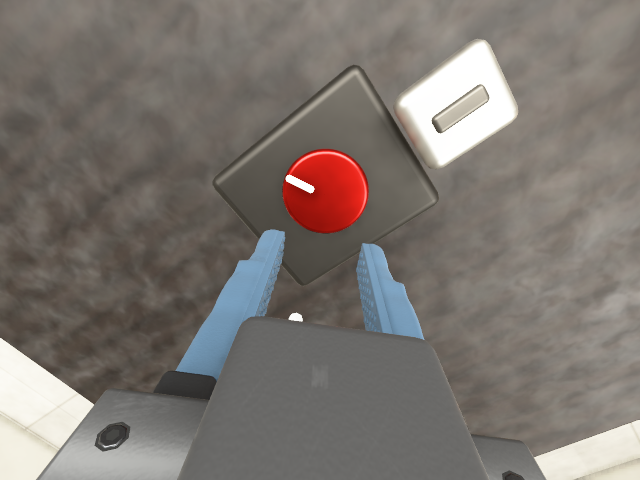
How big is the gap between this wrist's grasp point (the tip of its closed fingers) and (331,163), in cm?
8.3

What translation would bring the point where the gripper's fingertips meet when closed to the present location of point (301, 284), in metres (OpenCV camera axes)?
(-0.017, 0.033, 0.105)

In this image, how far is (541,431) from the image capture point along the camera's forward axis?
0.533m

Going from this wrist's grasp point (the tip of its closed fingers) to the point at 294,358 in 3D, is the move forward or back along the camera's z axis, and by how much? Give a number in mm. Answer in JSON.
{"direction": "back", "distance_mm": 126}

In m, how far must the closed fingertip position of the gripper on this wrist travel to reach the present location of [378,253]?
0.031

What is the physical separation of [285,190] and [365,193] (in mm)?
60

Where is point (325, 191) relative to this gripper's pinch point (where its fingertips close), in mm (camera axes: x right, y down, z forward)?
(3, -42, 65)

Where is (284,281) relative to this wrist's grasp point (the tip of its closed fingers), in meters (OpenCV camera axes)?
(-0.049, 0.051, 0.260)

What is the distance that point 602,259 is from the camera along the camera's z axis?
40.0 centimetres

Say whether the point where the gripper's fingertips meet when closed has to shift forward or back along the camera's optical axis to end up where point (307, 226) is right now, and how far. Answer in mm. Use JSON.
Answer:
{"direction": "forward", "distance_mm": 77}

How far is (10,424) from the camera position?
1.719 m

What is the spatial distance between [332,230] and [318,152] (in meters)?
0.061

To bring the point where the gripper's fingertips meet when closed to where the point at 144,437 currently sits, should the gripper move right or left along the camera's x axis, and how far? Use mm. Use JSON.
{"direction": "left", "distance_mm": 29}

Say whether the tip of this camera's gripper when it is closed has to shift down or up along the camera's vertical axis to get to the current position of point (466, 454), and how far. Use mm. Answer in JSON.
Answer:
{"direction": "down", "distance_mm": 17}

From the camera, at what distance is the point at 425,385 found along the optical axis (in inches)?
1.62

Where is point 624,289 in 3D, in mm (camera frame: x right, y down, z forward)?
(406, 66, 417)

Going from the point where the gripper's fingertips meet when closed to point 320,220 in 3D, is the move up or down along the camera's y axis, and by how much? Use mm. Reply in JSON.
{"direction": "up", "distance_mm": 21}

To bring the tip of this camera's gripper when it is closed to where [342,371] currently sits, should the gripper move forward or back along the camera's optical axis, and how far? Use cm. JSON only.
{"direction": "back", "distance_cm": 12.7}

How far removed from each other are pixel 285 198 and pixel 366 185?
61 mm

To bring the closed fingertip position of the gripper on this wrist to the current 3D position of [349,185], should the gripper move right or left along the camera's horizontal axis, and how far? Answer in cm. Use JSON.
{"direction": "right", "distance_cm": 2.1}
